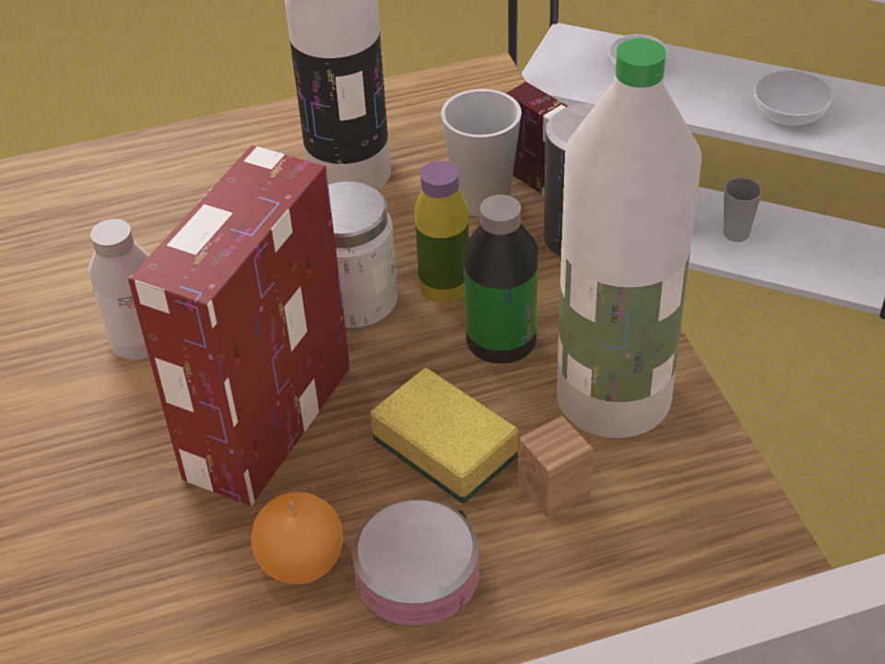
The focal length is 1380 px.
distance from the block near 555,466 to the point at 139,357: 0.364 m
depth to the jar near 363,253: 1.064 m
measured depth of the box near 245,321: 0.908 m
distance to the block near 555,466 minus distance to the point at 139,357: -0.159 m
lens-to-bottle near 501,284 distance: 1.030 m
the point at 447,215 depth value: 1.080 m
